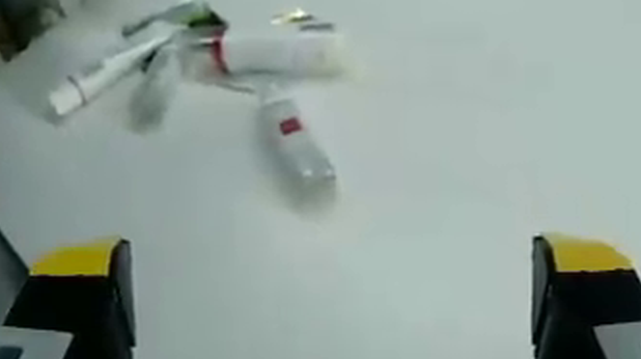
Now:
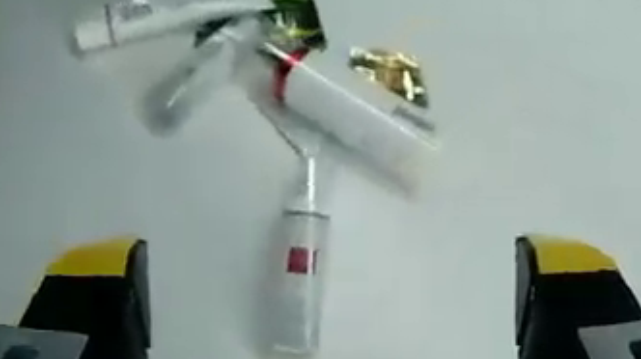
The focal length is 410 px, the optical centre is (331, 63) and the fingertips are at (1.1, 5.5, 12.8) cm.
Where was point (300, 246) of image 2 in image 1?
[284, 119]
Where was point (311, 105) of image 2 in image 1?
[246, 58]
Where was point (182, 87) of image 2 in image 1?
[152, 91]
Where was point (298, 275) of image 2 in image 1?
[290, 135]
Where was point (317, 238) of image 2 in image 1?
[292, 110]
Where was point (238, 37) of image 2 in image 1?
[175, 47]
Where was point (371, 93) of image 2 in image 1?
[282, 29]
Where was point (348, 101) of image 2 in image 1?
[270, 41]
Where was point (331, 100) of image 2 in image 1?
[258, 46]
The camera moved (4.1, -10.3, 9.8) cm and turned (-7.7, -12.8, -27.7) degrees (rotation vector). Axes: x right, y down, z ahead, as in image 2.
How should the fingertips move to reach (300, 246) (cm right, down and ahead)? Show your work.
Match in image 1: (284, 119)
Lens distortion: too large to triangulate
Depth by eye ≈ 20.7 cm
Right of the camera ≈ -1.7 cm
Down from the camera ≈ 10.0 cm
From the fingertips = (right, down, depth) − fingertips = (-1.7, 10.0, 20.7) − (1.1, 5.5, 12.8) = (-2.8, 4.5, 7.9) cm
Would the fingertips close on that exact spot? no
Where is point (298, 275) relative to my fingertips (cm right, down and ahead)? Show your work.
Match in image 1: (290, 135)
Lens distortion: too large to triangulate
Depth by eye ≈ 19.5 cm
Right of the camera ≈ -1.8 cm
Down from the camera ≈ 11.2 cm
From the fingertips = (right, down, depth) − fingertips = (-1.8, 11.2, 19.5) − (1.1, 5.5, 12.8) = (-2.9, 5.7, 6.7) cm
Would the fingertips close on that exact spot? no
